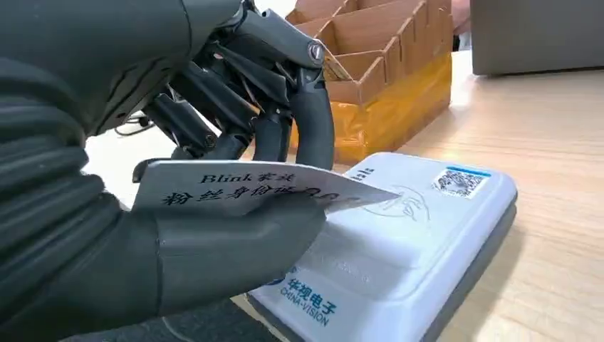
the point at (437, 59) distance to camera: 26.9 centimeters
